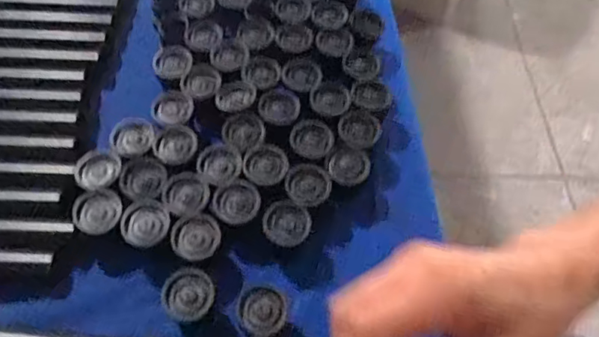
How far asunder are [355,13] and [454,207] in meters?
0.789

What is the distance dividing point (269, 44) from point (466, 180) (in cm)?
88.8

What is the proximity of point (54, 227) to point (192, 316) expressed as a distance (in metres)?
0.133

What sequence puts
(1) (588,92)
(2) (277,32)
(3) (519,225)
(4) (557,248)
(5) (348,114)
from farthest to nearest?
(1) (588,92), (3) (519,225), (2) (277,32), (5) (348,114), (4) (557,248)

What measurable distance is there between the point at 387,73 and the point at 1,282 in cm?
35.7

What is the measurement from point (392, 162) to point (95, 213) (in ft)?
0.782

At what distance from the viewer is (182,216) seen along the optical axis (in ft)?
1.280

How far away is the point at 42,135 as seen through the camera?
0.430 m

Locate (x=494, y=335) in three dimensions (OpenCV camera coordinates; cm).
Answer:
(9.2, 7.8, 25.5)

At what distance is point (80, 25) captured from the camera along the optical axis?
0.504 meters

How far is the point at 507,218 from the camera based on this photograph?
120.6 centimetres

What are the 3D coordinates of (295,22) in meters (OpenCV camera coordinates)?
(-0.004, -0.138, 0.503)

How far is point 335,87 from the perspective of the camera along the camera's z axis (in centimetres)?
46.3

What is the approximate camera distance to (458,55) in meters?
1.464

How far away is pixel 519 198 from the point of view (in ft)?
4.131

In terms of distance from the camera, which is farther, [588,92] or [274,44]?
[588,92]

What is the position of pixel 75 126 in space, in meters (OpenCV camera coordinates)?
(-0.189, -0.035, 0.440)

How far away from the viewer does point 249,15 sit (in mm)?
503

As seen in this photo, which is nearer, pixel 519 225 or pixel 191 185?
pixel 191 185

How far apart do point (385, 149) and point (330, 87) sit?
72mm

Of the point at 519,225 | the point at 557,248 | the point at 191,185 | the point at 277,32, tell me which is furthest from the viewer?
the point at 519,225

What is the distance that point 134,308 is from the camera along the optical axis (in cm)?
37.3
